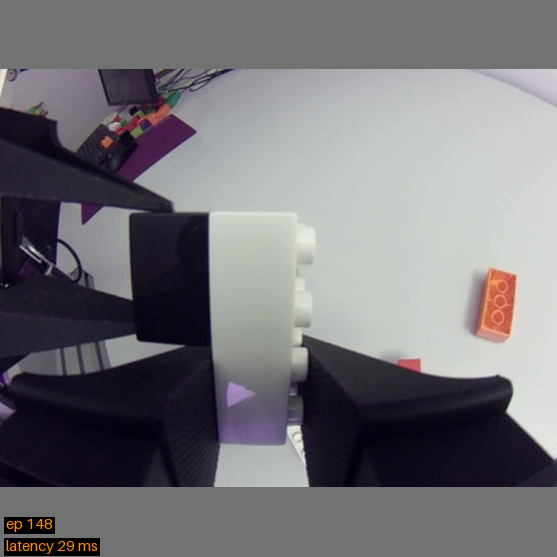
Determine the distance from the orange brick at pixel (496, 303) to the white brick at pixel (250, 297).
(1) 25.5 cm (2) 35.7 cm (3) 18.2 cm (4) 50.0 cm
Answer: (1) 25.5 cm
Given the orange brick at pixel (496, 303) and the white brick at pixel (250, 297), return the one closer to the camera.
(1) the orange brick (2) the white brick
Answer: (2) the white brick
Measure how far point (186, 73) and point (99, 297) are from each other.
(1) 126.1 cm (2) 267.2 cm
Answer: (1) 126.1 cm
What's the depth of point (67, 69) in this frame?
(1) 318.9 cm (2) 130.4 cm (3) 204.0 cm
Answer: (2) 130.4 cm
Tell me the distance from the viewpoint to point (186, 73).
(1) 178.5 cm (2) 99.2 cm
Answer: (2) 99.2 cm
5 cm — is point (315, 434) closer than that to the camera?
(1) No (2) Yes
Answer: (1) No
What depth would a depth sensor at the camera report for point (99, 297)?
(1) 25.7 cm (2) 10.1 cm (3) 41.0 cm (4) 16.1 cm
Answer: (2) 10.1 cm
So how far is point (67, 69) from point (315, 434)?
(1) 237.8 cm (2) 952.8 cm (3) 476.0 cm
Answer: (1) 237.8 cm
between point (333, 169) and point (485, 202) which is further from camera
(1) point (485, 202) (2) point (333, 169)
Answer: (2) point (333, 169)
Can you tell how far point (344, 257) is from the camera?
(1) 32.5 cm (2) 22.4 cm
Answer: (1) 32.5 cm
